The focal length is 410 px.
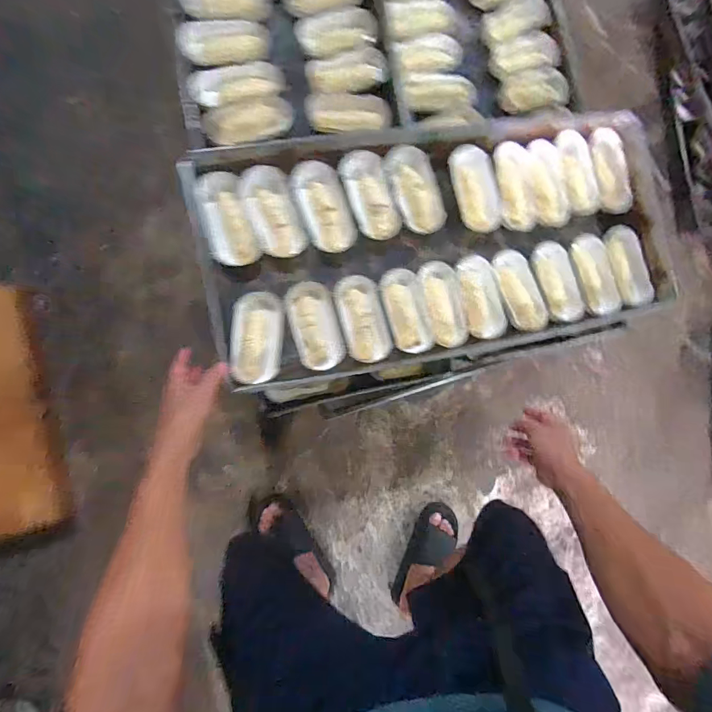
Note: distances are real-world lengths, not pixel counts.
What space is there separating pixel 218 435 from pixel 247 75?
2.382ft

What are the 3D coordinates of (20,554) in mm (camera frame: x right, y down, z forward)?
(-746, 440, 909)

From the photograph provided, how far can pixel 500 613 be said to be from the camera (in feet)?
1.73

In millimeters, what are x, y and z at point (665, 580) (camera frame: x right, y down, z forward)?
(274, 199, 364)

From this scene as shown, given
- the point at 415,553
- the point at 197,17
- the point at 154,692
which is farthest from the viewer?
the point at 415,553

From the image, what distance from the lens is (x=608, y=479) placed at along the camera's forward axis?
1111 mm

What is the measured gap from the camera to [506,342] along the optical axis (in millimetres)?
750

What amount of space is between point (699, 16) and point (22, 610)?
219.5 centimetres

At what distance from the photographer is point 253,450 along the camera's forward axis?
37.92 inches

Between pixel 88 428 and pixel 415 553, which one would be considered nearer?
pixel 88 428

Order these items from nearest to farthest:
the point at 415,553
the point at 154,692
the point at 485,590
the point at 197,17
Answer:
the point at 154,692, the point at 485,590, the point at 197,17, the point at 415,553

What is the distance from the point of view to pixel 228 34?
29.46 inches

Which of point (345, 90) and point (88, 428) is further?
point (88, 428)

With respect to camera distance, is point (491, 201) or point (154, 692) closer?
point (154, 692)

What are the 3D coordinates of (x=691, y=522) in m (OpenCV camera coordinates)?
(0.961, 0.479, 1.174)

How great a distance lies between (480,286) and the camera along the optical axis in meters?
0.73

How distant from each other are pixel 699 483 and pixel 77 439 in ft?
5.29

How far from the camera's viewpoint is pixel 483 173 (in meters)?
0.74

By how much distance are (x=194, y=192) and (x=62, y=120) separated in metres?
0.54

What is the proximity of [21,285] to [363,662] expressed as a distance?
93.6 centimetres

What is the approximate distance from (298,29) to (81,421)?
89.7 cm

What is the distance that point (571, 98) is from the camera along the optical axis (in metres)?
0.86

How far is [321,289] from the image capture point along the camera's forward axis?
677 millimetres
